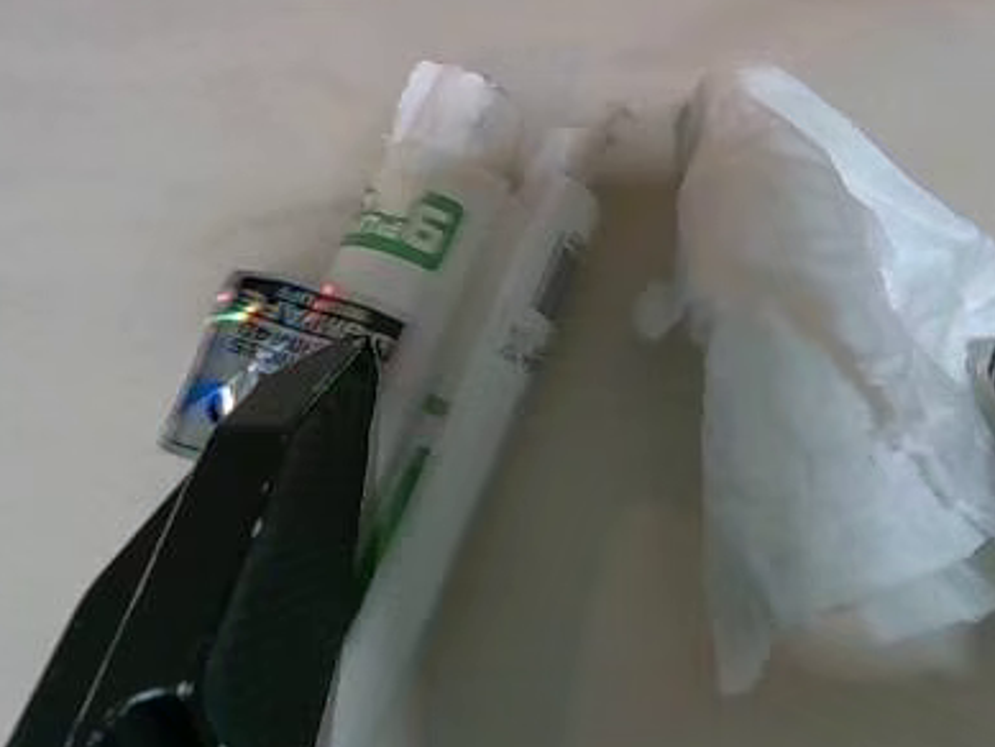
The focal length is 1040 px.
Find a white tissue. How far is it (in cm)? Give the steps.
Pixel: (837, 290)
Opposite edges: (814, 95), (932, 632)
Span in pixels = sqrt((932 - 814)**2 + (632 - 95)**2) = 550 px
Physical span ~ 5.6 cm
Distance = focal length * physical span / span in pixels = 1040 * 5.6 / 550 = 10.6 cm
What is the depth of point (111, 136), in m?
0.16
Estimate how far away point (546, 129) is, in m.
0.14
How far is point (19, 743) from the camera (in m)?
0.06
